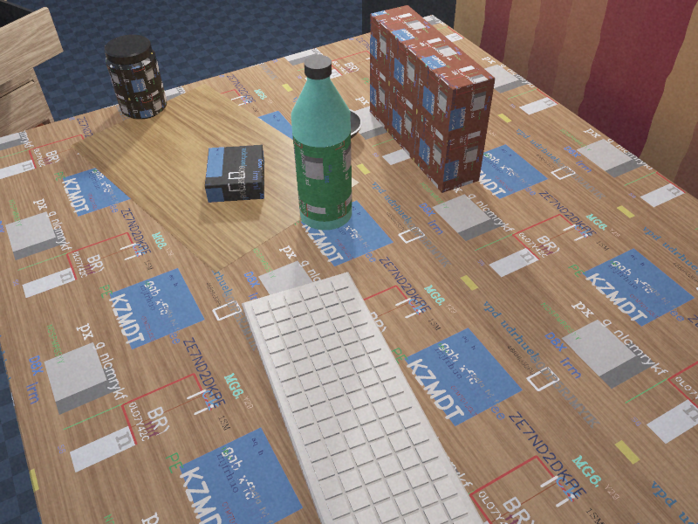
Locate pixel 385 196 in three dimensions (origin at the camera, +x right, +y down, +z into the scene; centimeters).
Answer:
(4.9, -8.8, 89.6)

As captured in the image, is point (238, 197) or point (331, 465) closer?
point (331, 465)

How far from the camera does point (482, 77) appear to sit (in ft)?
2.63

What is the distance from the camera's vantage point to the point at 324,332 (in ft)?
2.35

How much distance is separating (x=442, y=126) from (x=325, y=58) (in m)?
0.19

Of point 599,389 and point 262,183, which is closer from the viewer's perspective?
point 599,389

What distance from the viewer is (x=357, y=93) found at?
1.08 metres

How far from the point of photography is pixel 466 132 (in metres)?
0.84

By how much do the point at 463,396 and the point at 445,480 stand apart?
0.341 ft

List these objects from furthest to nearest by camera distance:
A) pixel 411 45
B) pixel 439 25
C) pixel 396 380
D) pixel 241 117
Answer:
pixel 439 25, pixel 241 117, pixel 411 45, pixel 396 380

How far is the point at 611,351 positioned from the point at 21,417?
61.6 centimetres

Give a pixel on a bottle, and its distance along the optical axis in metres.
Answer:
[322, 148], 0.760 metres

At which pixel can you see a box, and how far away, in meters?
(235,174), 0.888 meters

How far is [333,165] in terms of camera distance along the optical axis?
2.561ft

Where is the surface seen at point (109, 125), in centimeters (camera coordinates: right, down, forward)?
(-37.1, -21.1, 102.6)

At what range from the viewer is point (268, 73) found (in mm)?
1125

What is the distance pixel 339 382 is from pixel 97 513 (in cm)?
25.3

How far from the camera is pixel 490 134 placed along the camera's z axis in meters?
0.99

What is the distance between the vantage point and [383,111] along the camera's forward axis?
38.97 inches
